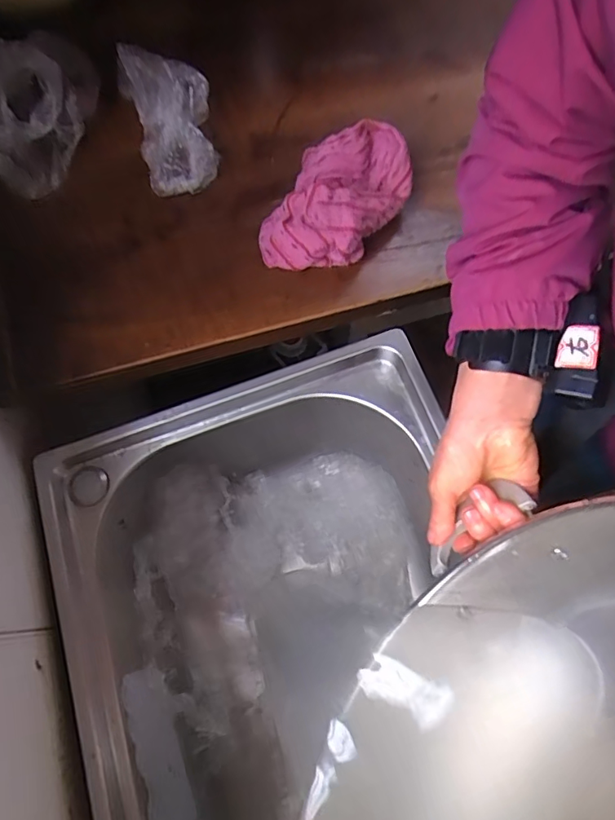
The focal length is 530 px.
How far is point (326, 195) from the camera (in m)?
0.457
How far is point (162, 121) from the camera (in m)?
0.483
